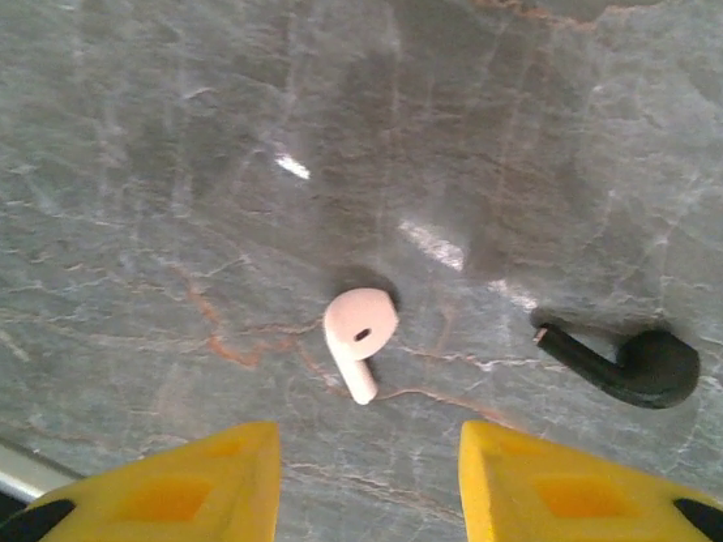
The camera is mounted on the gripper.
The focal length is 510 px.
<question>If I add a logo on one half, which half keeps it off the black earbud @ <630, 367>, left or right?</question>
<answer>Left.</answer>
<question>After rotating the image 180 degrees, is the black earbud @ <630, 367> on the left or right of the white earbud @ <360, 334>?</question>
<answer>Left.</answer>
